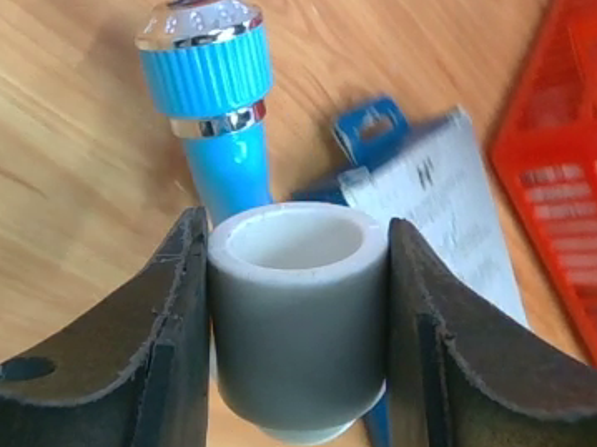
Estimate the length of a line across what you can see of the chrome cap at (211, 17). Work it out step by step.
Physical span ≈ 3.3 cm
Edge pixels: (143, 28), (259, 10)
Apparent span = √((259 − 143)² + (28 − 10)²) = 117 px
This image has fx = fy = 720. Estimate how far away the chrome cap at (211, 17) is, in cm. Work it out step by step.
Depth = focal length × physical span / apparent span = 720 × 3.3 / 117 = 20.3 cm
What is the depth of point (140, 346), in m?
0.083
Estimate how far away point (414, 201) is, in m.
0.316
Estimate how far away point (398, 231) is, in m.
0.136
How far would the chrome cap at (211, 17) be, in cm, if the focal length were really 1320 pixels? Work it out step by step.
Depth = focal length × physical span / apparent span = 1320 × 3.3 / 117 = 37.2 cm
